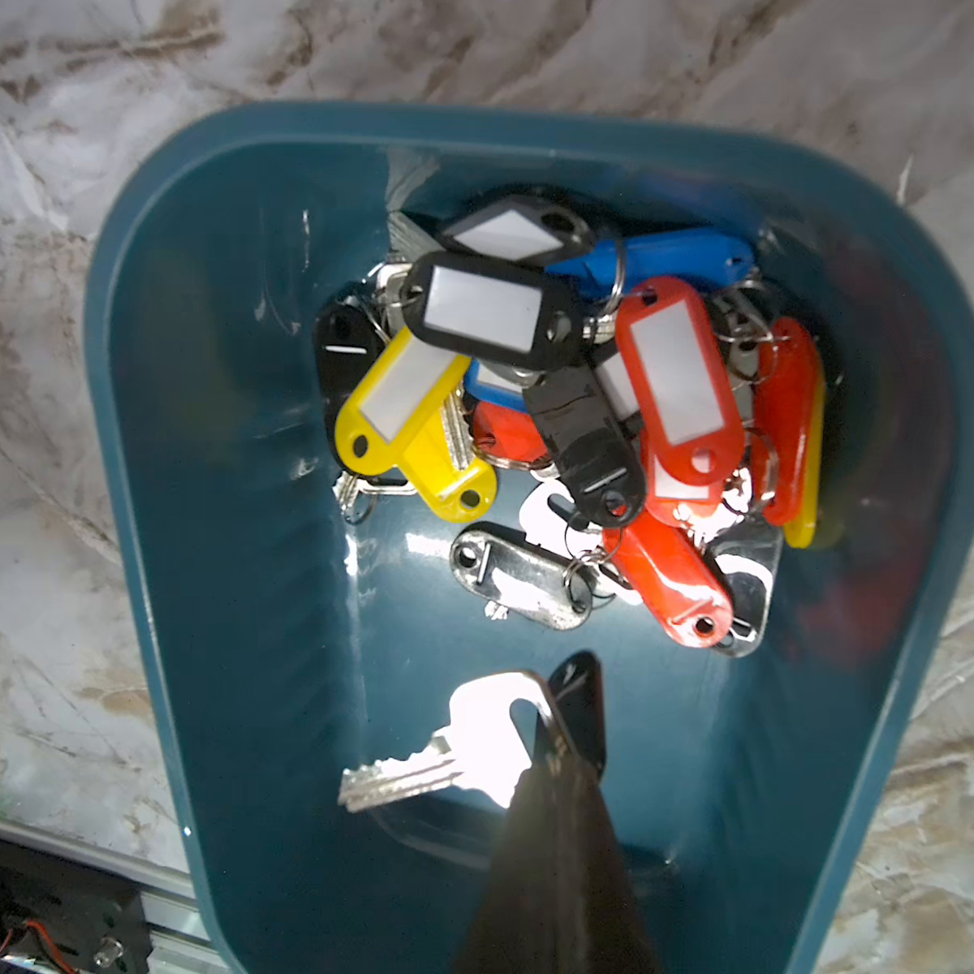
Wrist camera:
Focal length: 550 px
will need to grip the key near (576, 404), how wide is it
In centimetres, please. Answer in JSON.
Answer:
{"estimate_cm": 2.1}
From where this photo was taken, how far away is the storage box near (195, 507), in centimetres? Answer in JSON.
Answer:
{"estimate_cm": 13.2}
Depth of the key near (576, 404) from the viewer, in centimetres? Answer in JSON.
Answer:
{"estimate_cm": 14.4}
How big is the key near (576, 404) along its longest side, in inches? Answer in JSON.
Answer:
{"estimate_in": 1.7}
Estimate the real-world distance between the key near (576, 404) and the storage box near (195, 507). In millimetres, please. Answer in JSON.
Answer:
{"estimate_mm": 97}
